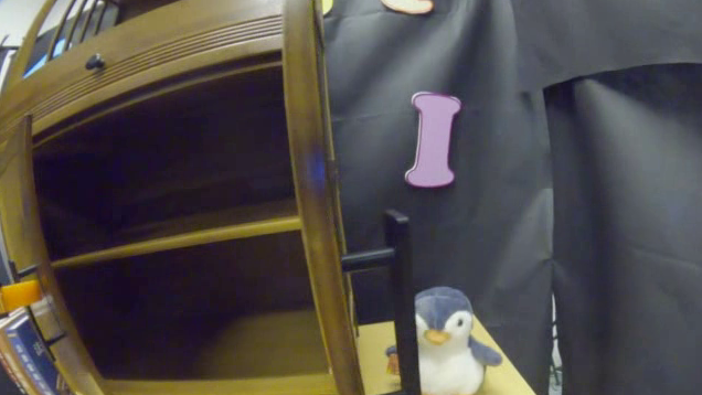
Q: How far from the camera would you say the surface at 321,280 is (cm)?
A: roughly 11.4 centimetres
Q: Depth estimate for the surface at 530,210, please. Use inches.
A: roughly 38.9 inches
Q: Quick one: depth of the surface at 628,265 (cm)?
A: roughly 55.3 centimetres
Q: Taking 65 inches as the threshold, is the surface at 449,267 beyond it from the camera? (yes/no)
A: no
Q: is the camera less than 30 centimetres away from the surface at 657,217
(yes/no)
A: no
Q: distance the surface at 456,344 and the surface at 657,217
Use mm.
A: roughly 481 millimetres
